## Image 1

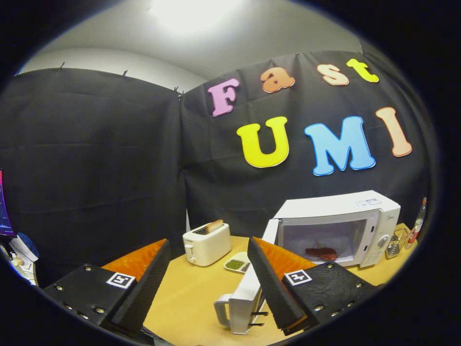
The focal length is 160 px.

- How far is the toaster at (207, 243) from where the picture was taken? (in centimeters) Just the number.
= 50.4
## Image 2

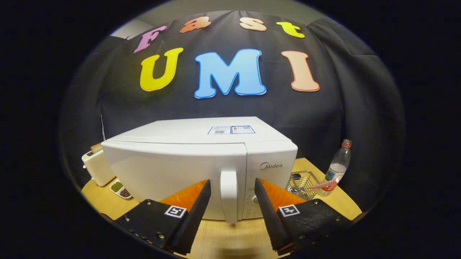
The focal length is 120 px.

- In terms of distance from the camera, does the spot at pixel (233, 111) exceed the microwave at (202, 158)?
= Yep.
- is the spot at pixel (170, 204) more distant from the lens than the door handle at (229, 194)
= Nope.
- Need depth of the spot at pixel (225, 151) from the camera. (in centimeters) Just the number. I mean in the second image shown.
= 13.2
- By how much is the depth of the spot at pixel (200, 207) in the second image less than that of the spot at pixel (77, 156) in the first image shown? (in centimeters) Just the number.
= 40.5
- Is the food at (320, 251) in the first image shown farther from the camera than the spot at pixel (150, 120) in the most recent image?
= Nope.
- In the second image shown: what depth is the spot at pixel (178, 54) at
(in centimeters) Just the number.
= 46.6
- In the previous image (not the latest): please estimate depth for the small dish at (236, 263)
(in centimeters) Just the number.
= 51.2
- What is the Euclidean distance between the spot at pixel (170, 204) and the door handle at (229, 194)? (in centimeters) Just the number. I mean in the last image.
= 7.2
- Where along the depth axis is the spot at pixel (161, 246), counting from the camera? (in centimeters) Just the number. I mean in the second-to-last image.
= 12.0
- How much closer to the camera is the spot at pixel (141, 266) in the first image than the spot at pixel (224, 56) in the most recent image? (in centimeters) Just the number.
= 39.6
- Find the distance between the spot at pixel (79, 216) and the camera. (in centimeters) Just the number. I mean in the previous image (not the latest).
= 45.6
